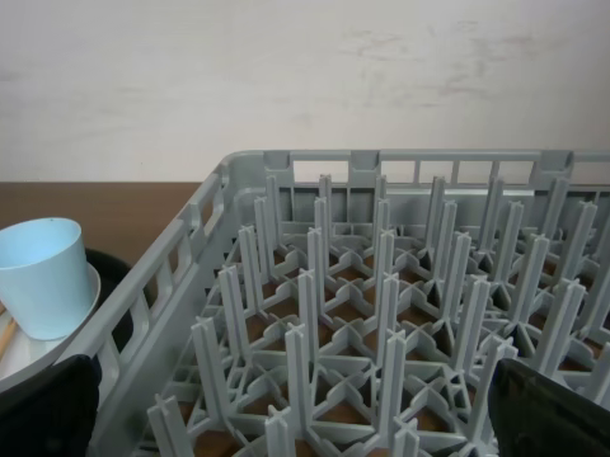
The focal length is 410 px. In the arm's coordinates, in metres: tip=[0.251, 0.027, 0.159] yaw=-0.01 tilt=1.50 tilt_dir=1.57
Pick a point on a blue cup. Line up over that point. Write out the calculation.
Blue cup: at (42, 279)
Where the gripper would land: below the image
Gap right in the image ≈ -0.194 m
Gap up in the image ≈ 0.182 m
Image right, in the arm's axes = (cos(yaw), sin(yaw)) = (cos(-0.01), sin(-0.01)) = (1.000, -0.010)
Image up, in the arm's axes = (-sin(yaw), cos(yaw)) = (0.010, 1.000)
Move = gap right × image right + gap up × image up = -0.194 × (1.000, -0.010) + 0.182 × (0.010, 1.000) = (-0.192, 0.184) m
New position = tip + move = (0.251, 0.027) + (-0.192, 0.184) = (0.059, 0.211) m
Length of the move = √((-0.192)² + 0.184²) = 0.266 m
Already lined up (within 0.02 m)? 0.266 ≥ 0.02, so no
